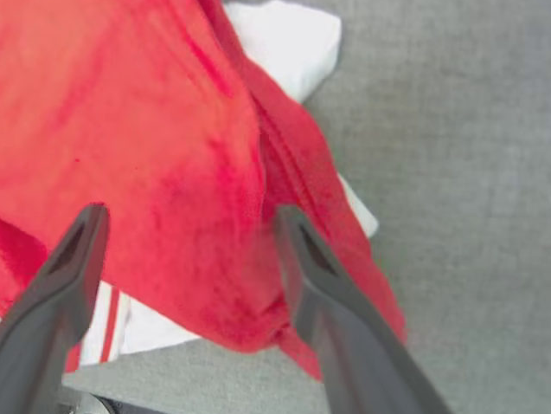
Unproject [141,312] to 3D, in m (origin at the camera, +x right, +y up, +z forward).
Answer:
(-0.059, -0.047, 0.181)

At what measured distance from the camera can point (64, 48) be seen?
0.486 ft

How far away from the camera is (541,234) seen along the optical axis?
16.4cm

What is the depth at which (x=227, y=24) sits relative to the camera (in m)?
0.148

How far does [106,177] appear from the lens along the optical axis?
0.157m

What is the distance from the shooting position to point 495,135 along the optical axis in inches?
6.21

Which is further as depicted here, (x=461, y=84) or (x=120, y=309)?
(x=120, y=309)

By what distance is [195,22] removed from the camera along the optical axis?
14.1 cm

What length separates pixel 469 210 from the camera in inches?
6.44

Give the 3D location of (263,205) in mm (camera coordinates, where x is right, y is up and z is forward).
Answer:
(-5, 1, 148)

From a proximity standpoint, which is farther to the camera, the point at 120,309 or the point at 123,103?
the point at 120,309

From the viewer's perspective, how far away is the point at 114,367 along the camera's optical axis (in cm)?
19.7

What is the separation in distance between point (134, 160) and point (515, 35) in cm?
13.6

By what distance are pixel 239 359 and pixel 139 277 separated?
0.057m

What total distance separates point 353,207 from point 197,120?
6.5cm

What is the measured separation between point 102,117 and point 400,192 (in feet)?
0.375

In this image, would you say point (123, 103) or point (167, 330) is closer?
point (123, 103)

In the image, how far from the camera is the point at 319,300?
85mm

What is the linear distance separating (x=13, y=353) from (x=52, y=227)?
113 millimetres

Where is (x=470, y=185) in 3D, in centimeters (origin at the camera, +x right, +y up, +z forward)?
(6.6, 0.8, 16.2)
